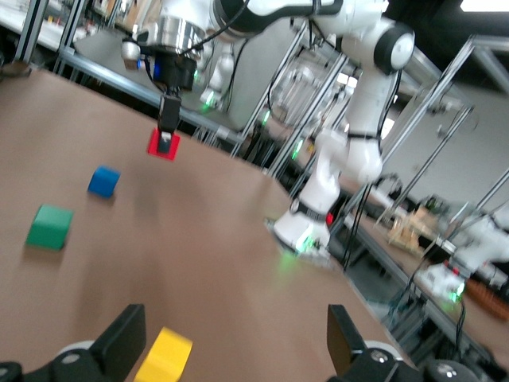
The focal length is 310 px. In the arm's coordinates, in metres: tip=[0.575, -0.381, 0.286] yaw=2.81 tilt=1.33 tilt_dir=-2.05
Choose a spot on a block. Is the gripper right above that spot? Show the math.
Block: at (163, 365)
Where the gripper would land: below the picture
Gap right in the picture ≈ 0.016 m
Gap up in the picture ≈ 0.157 m
Picture right, in the arm's axes = (cos(yaw), sin(yaw)) = (cos(2.81), sin(2.81)) = (-0.946, 0.326)
Picture up, in the arm's axes = (-sin(yaw), cos(yaw)) = (-0.326, -0.946)
Move = gap right · picture right + gap up · picture up = 0.016 · (-0.946, 0.326) + 0.157 · (-0.326, -0.946) = (-0.066, -0.143) m
New position = tip + move = (0.575, -0.381) + (-0.066, -0.143) = (0.509, -0.524) m
Length of the move = √((-0.066)² + (-0.143)²) = 0.157 m
Lined up (within 0.02 m)? 0.157 ≥ 0.02, so no
